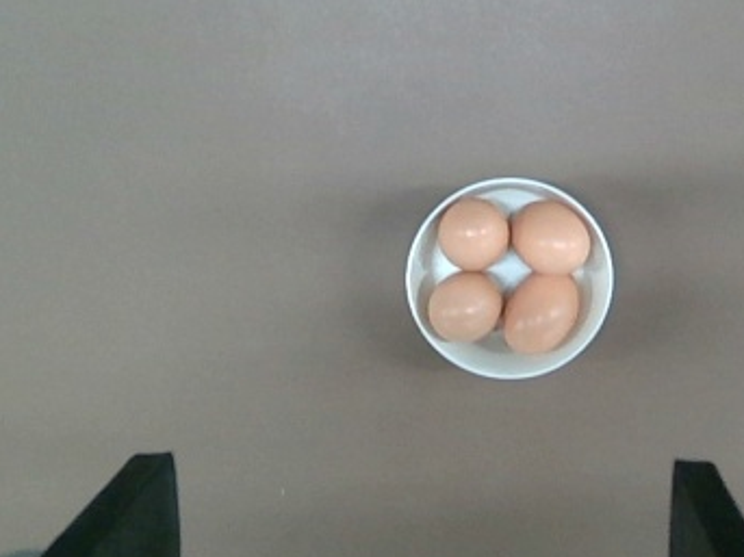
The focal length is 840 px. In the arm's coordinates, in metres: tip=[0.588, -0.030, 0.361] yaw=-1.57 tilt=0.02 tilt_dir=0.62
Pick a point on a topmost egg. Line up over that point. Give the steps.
Topmost egg: pixel (473, 232)
Spot straight below the gripper: (468, 221)
Error right in the picture ≈ 0.003 m
Error up in the picture ≈ -0.007 m
Picture right, in the arm's axes = (cos(yaw), sin(yaw)) = (cos(-1.57), sin(-1.57)) = (0.001, -1.000)
Picture up, in the arm's axes = (-sin(yaw), cos(yaw)) = (1.000, 0.001)
Move = error right × picture right + error up × picture up = 0.003 × (0.001, -1.000) + (-0.007) × (1.000, 0.001) = (-0.007, -0.003) m
New position = tip + move = (0.588, -0.030) + (-0.007, -0.003) = (0.581, -0.033) m
Length of the move = √((-0.007)² + (-0.003)²) = 0.008 m
Lined up before moving (within 0.02 m)? 0.008 < 0.02, so yes
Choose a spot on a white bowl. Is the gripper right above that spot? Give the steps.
White bowl: pixel (489, 358)
Spot straight below the gripper: (468, 221)
Error right in the picture ≈ 0.010 m
Error up in the picture ≈ -0.087 m
Picture right, in the arm's axes = (cos(yaw), sin(yaw)) = (cos(-1.57), sin(-1.57)) = (0.001, -1.000)
Picture up, in the arm's axes = (-sin(yaw), cos(yaw)) = (1.000, 0.001)
Move = error right × picture right + error up × picture up = 0.010 × (0.001, -1.000) + (-0.087) × (1.000, 0.001) = (-0.087, -0.010) m
New position = tip + move = (0.588, -0.030) + (-0.087, -0.010) = (0.501, -0.040) m
Length of the move = √((-0.087)² + (-0.010)²) = 0.088 m
Lined up (within 0.02 m)? 0.088 ≥ 0.02, so no
